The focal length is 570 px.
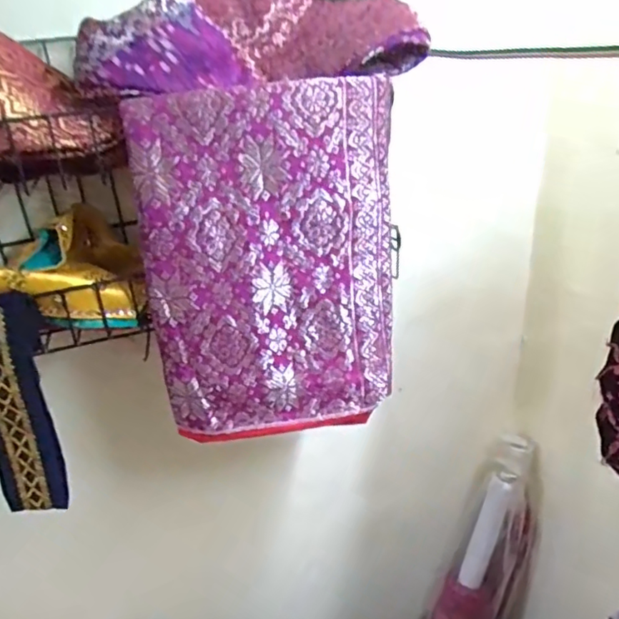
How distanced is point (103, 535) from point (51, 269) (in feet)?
1.182

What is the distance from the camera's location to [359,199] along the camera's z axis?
0.471 meters

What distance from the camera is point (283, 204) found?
45.1 centimetres

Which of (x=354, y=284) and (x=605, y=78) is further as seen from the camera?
(x=605, y=78)

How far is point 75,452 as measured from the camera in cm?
59.7

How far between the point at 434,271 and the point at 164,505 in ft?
1.439

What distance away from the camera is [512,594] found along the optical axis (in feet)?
2.672

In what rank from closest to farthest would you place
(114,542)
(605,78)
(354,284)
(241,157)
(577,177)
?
1. (241,157)
2. (354,284)
3. (605,78)
4. (577,177)
5. (114,542)

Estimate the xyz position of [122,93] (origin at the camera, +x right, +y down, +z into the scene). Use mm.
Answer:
(-133, -153, 401)

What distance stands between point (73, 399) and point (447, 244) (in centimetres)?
44.9

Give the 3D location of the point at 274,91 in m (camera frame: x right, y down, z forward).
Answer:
(-0.026, -0.163, 0.423)

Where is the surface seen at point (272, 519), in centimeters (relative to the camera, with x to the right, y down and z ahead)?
(-5.0, 28.4, 76.6)

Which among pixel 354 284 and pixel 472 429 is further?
pixel 472 429

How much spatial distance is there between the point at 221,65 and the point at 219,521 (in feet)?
1.854

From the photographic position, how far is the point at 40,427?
44.2 centimetres

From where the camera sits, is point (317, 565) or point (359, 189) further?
point (317, 565)

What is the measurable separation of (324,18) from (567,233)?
0.353 m

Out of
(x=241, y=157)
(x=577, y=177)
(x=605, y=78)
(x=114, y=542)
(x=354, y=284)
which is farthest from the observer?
(x=114, y=542)

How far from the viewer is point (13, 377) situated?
42.7cm

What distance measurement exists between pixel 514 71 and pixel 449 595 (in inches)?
27.54

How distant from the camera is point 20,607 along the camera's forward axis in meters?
0.625

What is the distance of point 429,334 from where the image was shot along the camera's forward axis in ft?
2.359

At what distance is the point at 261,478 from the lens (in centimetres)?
75.9
